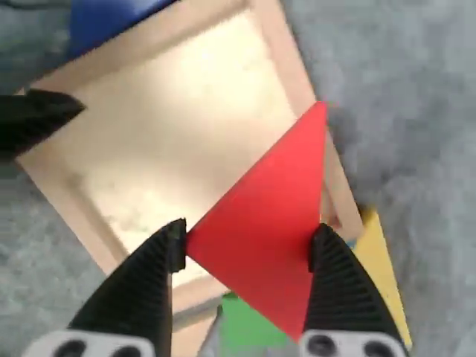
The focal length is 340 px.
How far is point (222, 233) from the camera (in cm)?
12.1
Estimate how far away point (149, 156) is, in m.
0.154
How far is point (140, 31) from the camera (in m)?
0.135
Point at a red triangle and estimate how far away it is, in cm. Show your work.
Pixel: (251, 239)
Edge pixels: (212, 208), (318, 222)
Size in the image = sqrt((318 - 212)^2 + (222 - 208)^2) = 107 px
Actual size: about 4.0 cm
Distance from the camera = focal length * actual size / size in the image = 340 * 4.0 / 107 = 12.7 cm
